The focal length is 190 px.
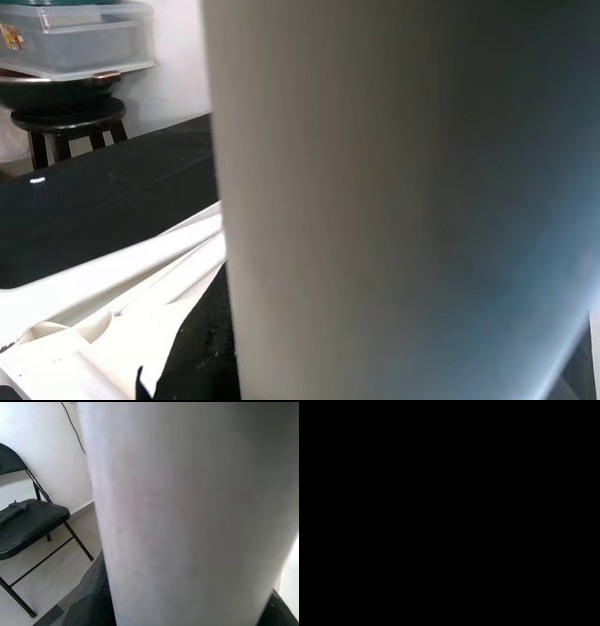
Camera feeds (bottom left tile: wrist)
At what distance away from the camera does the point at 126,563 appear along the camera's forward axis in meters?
0.06

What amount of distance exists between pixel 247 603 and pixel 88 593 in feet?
0.18

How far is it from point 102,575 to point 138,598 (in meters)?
0.02

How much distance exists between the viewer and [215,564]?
0.190 ft

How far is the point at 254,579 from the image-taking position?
6.3 centimetres

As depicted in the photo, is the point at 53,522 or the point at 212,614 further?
the point at 53,522

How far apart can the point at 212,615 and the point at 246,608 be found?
12 millimetres

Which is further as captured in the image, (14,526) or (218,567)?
(14,526)

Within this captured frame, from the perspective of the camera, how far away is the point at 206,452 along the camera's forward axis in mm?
50

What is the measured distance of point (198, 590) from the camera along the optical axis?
0.06 metres

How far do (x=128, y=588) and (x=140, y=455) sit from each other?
4.5 centimetres

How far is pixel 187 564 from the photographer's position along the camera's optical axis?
5.8cm

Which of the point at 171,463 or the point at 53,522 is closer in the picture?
the point at 171,463

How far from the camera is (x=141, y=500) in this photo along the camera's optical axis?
0.182ft

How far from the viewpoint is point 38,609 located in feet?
2.86

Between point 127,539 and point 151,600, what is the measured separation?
0.02m

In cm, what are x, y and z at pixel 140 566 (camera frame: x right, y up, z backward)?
(-0.3, -1.8, -6.2)

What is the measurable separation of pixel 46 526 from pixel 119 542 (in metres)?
0.86

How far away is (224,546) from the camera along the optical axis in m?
0.06

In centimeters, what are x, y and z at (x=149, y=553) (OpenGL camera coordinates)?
(0.0, -1.3, -6.0)

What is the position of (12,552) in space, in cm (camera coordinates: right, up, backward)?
(-52.0, -15.5, -71.8)
